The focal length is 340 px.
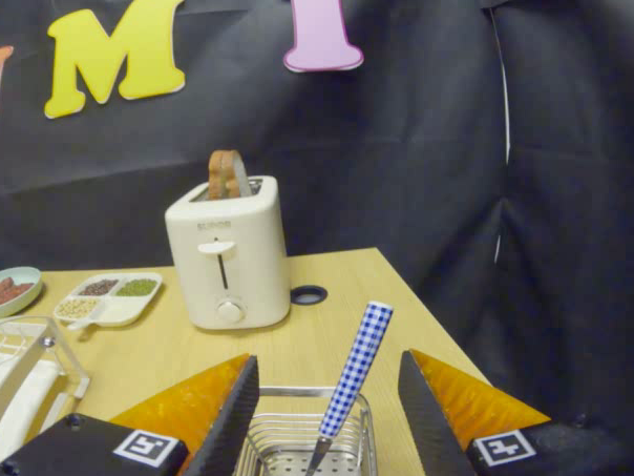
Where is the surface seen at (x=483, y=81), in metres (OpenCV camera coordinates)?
(0.392, -0.425, 0.650)

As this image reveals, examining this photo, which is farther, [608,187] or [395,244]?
[395,244]

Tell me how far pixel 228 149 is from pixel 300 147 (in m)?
0.146

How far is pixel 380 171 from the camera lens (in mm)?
700

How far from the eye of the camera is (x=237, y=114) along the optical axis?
2.022ft

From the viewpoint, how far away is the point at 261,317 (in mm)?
364

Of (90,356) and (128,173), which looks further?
(128,173)

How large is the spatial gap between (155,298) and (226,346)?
0.577 ft

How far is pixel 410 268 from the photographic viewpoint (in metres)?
0.780

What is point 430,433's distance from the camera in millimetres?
86

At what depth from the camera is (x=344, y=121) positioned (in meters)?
0.656

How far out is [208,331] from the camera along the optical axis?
1.228 feet

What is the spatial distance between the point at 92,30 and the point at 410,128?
788mm

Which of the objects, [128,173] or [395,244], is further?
[395,244]

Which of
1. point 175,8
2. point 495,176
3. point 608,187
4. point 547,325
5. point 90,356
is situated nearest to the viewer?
point 90,356

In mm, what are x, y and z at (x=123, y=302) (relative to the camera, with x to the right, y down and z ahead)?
(-278, 107, 420)

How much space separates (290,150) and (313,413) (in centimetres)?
55.6

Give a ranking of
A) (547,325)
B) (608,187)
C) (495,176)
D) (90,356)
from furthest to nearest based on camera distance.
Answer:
(495,176), (547,325), (608,187), (90,356)

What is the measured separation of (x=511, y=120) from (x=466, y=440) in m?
0.807

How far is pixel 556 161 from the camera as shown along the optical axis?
21.38 inches

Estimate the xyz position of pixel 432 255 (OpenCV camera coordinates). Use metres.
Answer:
(0.276, 0.050, 0.777)

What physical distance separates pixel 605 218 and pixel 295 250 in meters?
0.636

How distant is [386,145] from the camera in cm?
68.4
